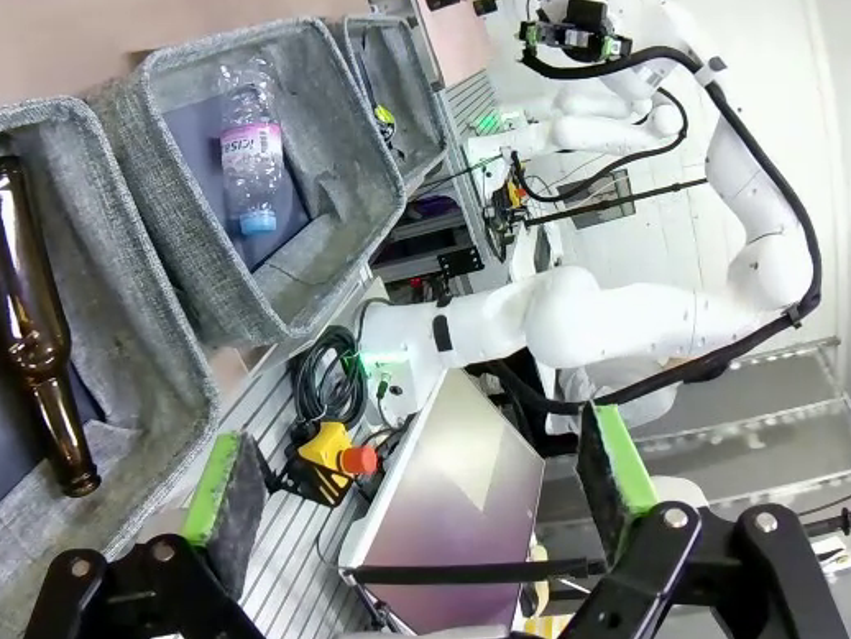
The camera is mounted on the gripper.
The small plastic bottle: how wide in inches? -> Approximately 2.1 inches.
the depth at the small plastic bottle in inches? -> Approximately 20.0 inches.
